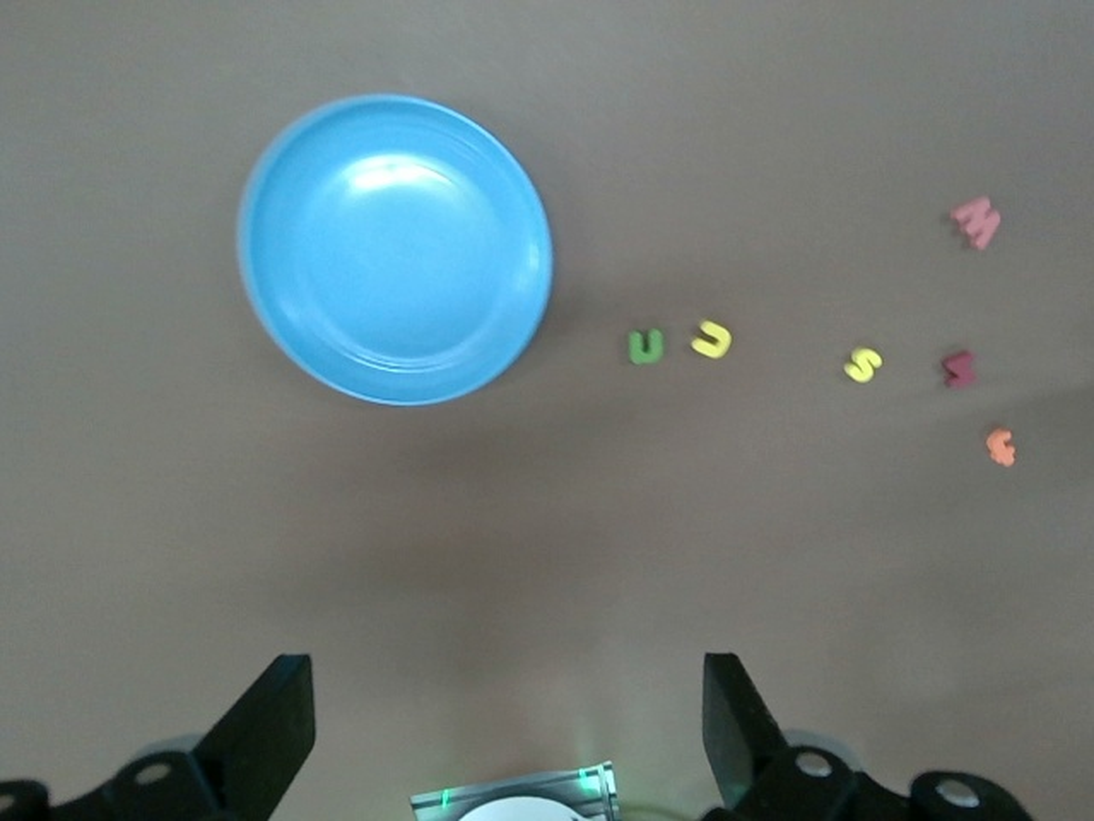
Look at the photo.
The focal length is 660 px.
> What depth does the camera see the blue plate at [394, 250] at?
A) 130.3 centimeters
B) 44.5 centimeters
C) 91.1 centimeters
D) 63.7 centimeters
B) 44.5 centimeters
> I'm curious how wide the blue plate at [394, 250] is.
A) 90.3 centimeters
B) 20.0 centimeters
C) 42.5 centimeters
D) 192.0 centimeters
B) 20.0 centimeters
